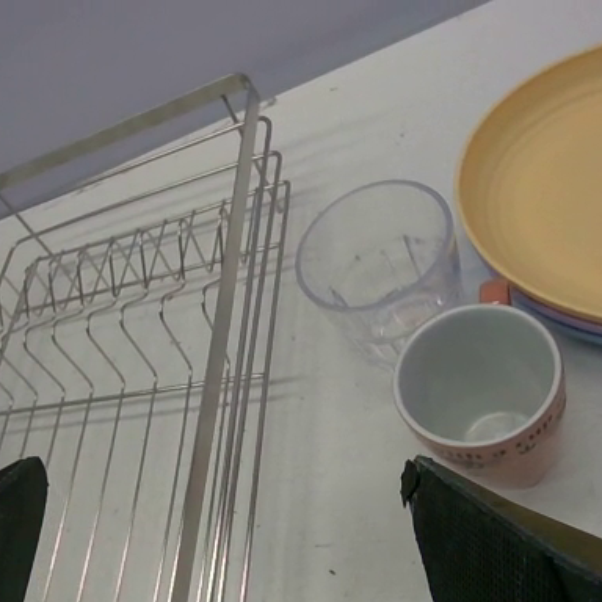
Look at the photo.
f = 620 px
Suppose a robot must pull the salmon-pink mug, not push it, so it lines up with the image centre. Which side of the salmon-pink mug should the gripper hold, right or left? Left
Is the strip of image to the left of the salmon-pink mug wider than the strip to its right? Yes
